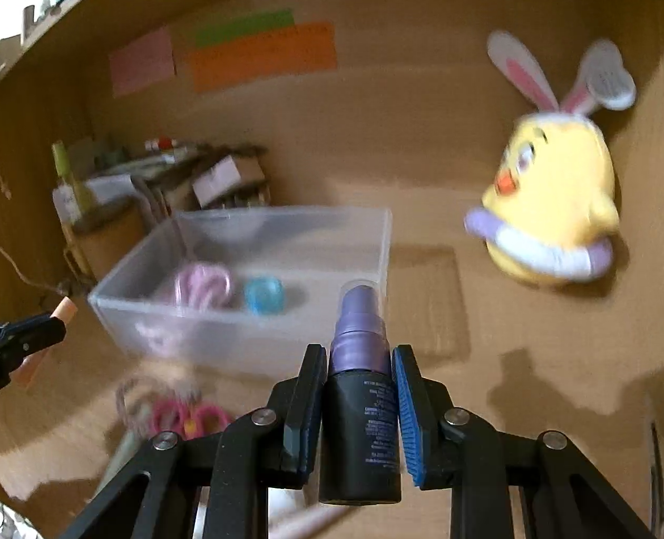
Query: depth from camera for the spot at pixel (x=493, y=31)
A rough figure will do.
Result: 26 cm
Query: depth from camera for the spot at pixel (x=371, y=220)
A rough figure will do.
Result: 31 cm
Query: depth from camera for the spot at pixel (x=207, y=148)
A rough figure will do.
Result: 43 cm
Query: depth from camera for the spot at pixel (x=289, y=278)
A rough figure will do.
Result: 36 cm
